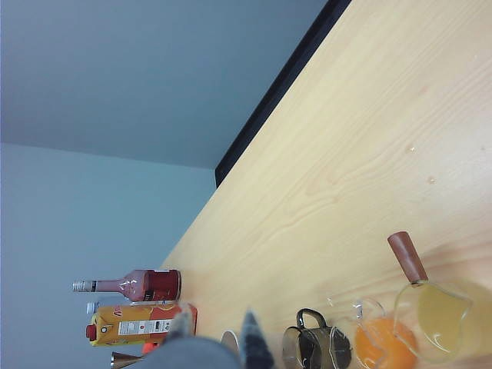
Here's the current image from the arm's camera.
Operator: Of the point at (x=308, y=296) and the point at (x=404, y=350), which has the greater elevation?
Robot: The point at (x=404, y=350).
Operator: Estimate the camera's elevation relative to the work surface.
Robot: 30.1cm.
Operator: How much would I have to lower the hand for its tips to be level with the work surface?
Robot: 26.4cm.
